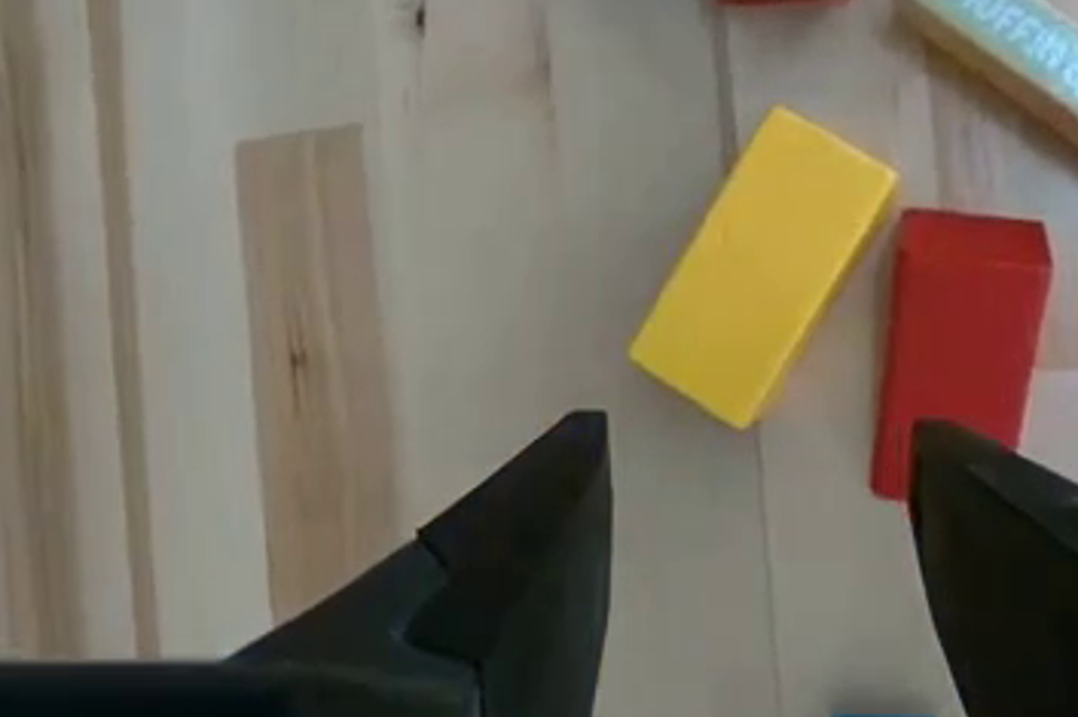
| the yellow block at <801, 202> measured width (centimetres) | 2.9 |
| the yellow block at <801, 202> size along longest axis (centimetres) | 5.9 |
